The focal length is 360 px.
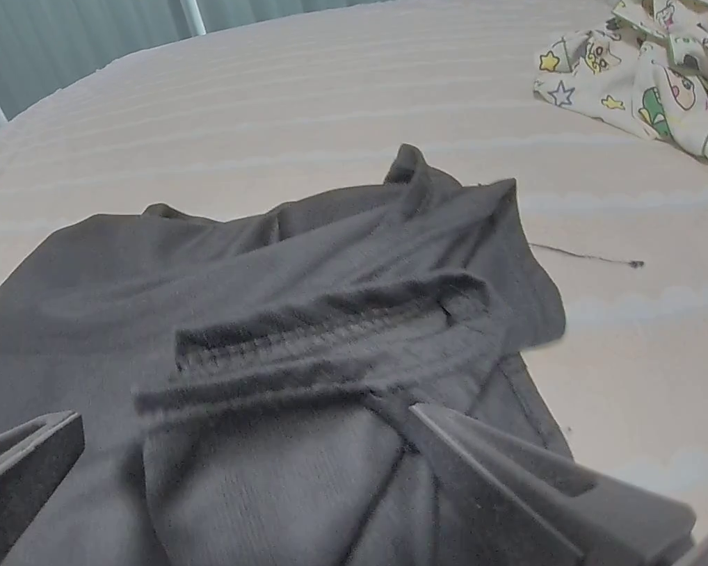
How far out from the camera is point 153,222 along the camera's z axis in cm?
18.4

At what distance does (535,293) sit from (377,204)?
3.15 inches

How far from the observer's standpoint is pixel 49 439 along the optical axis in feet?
0.200

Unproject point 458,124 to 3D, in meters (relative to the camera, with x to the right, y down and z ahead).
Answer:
(0.094, -0.130, 0.296)

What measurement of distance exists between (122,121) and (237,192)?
1.129 ft

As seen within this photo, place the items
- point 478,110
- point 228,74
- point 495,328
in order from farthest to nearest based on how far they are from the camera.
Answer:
point 228,74, point 478,110, point 495,328

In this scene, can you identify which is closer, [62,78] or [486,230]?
[486,230]

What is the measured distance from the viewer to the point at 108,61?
1.292 meters

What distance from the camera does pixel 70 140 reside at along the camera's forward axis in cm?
39.6

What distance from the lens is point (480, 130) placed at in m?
0.286

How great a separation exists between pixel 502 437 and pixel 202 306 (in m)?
0.120

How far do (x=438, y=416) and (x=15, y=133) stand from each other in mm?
903

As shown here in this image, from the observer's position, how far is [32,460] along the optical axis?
0.054 meters

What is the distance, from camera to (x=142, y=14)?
1152mm

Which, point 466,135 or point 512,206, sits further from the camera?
point 466,135

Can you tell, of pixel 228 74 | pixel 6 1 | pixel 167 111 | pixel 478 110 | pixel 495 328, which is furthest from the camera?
pixel 6 1

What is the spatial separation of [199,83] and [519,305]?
1.857ft

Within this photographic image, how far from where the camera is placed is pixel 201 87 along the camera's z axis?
47.0 cm

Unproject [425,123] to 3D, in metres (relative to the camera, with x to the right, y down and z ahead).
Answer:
(0.068, -0.134, 0.302)

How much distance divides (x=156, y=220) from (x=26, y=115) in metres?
0.941

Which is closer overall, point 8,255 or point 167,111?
point 8,255

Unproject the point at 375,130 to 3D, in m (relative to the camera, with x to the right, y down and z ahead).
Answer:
(0.023, -0.128, 0.299)

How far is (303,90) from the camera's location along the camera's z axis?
396mm
